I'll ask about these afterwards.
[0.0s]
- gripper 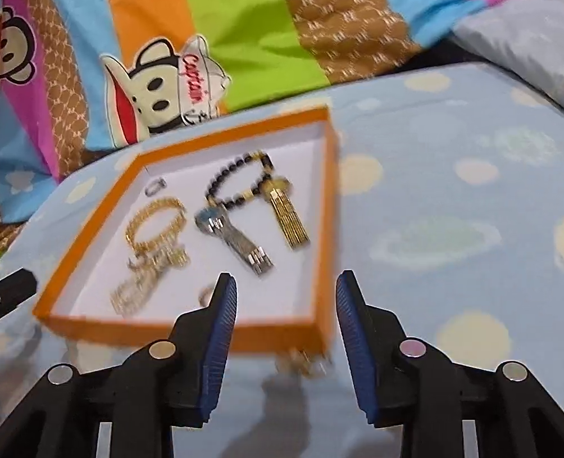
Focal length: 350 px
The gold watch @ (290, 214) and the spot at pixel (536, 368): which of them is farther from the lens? The gold watch @ (290, 214).
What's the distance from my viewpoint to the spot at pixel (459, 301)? Roughly 15.0cm.
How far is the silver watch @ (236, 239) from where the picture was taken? Roughly 22.8cm.
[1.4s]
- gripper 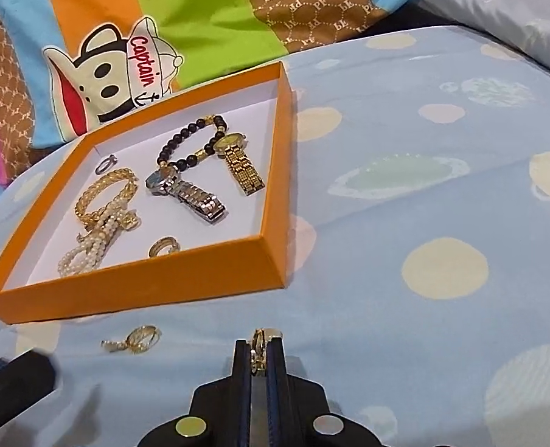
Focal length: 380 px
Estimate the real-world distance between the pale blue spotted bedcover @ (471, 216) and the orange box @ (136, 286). Roughly 15.5cm.
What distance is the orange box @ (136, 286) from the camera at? Roughly 16.4cm.
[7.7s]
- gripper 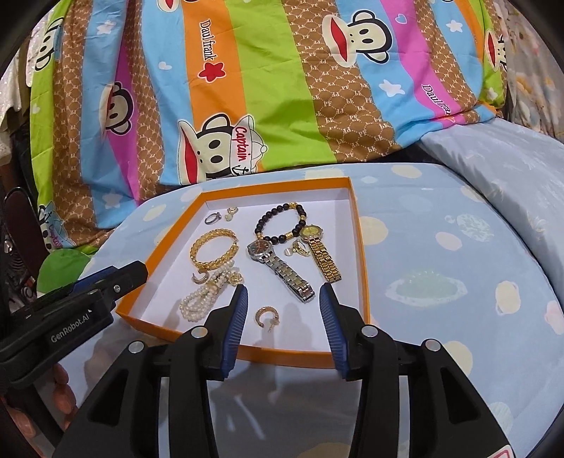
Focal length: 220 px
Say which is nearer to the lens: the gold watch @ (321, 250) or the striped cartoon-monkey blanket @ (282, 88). The gold watch.
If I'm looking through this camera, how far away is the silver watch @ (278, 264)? Roughly 19.2cm.
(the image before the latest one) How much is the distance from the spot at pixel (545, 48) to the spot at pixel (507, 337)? Roughly 24.2cm.
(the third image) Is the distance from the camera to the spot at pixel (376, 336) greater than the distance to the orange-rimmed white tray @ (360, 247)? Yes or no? No.
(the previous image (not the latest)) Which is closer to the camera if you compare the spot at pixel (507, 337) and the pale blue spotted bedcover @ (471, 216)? The spot at pixel (507, 337).
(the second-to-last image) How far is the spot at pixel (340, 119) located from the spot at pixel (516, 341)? Roughly 18.4cm.
